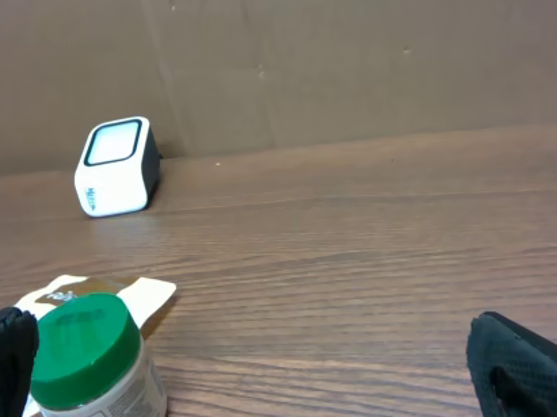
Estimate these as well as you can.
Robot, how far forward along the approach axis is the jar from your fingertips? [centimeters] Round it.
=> 10 centimetres
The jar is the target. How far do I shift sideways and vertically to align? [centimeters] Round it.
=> 9 centimetres left, 13 centimetres down
